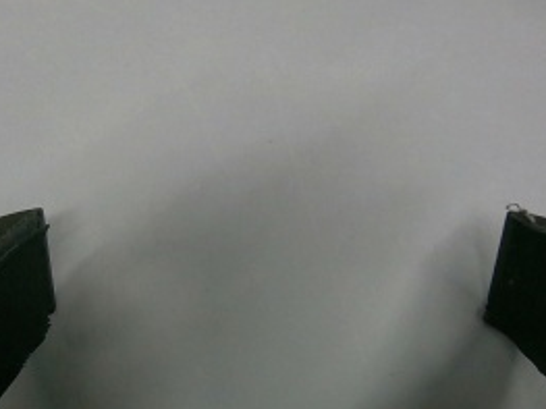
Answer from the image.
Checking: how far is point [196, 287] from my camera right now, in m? It's roughly 0.106 metres from the lens.
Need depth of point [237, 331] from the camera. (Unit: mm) About 104 millimetres from the camera.
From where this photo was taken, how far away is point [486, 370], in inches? 3.6 inches, roughly.
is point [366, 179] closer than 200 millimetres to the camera yes
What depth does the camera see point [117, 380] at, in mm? Its depth is about 84 millimetres.
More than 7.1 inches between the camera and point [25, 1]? no
